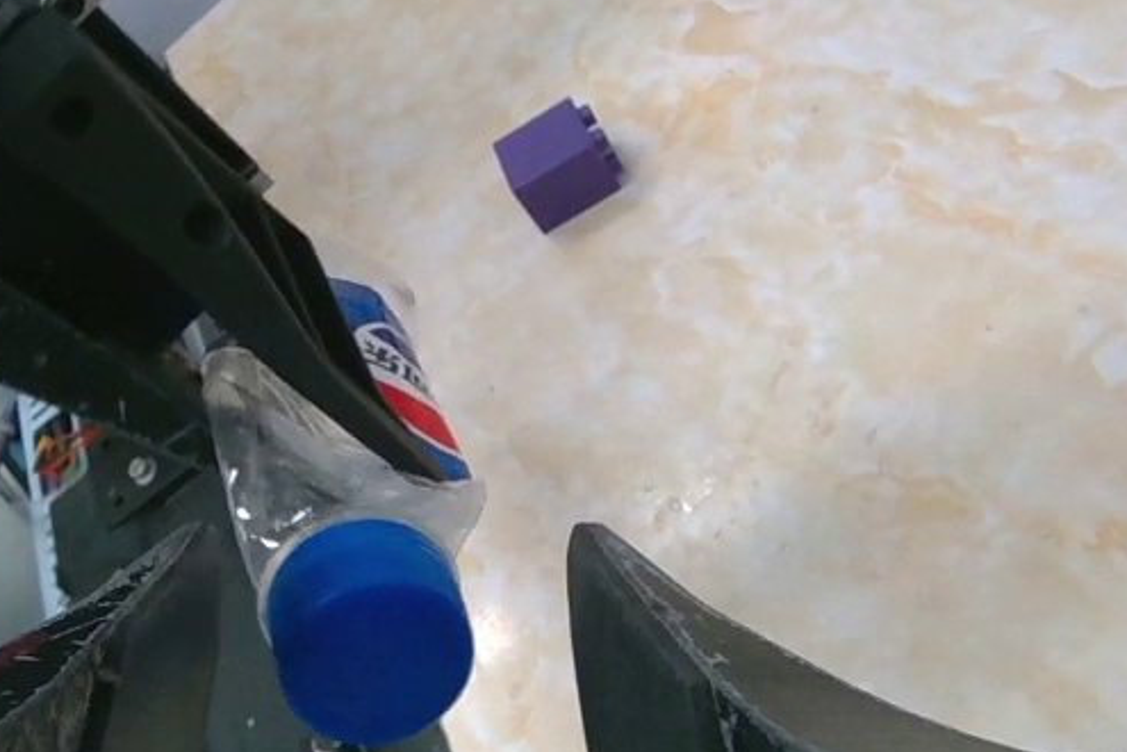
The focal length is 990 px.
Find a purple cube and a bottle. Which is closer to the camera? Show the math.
Purple cube: at (558, 156), depth ≈ 39.7 cm
Bottle: at (351, 532), depth ≈ 14.7 cm
Compare the depths: 14.7 < 39.7
Answer: bottle
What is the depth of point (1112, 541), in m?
0.270
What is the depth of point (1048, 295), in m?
0.307
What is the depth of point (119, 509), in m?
0.479
